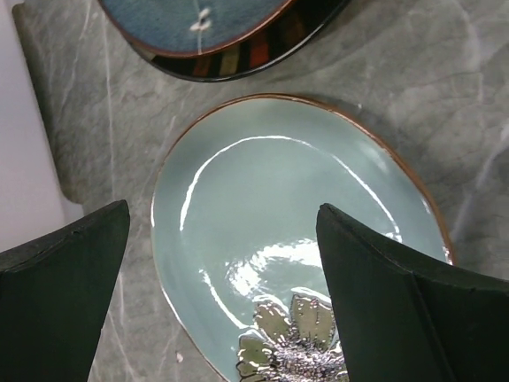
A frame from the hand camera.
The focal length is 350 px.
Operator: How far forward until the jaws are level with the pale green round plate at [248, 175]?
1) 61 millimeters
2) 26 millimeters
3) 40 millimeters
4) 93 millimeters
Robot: 1
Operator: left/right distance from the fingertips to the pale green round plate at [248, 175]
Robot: right by 15 millimeters
